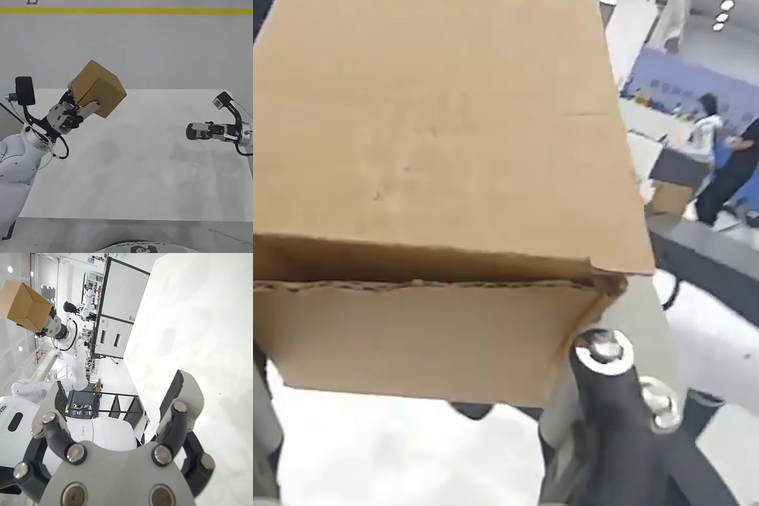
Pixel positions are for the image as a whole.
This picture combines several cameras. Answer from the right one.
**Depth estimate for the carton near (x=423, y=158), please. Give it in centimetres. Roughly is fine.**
9 centimetres

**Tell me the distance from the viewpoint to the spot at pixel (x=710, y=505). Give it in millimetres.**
89 millimetres

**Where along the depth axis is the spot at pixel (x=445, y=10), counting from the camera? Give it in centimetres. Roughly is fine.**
11 centimetres

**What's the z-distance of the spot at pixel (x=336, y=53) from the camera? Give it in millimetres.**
101 millimetres

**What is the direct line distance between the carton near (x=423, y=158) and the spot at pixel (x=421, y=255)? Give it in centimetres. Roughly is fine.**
2 centimetres

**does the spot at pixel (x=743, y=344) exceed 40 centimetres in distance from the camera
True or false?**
True

